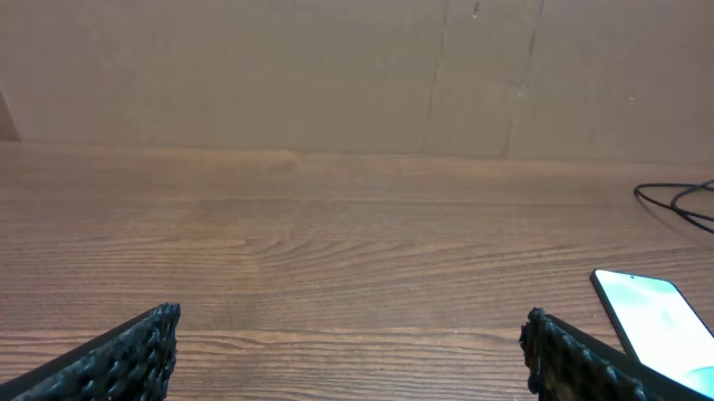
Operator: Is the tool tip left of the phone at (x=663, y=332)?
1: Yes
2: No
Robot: 1
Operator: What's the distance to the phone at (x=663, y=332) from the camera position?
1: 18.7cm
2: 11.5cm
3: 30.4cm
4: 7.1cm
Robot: 3
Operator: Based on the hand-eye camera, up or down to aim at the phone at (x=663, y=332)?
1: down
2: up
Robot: 1
